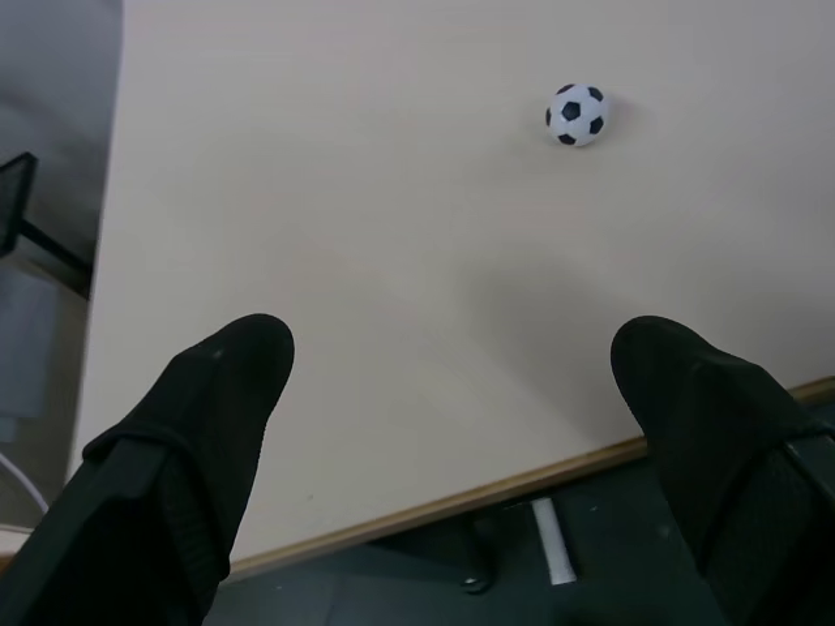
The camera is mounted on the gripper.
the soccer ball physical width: 0.8 in
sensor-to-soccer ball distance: 7.0 in
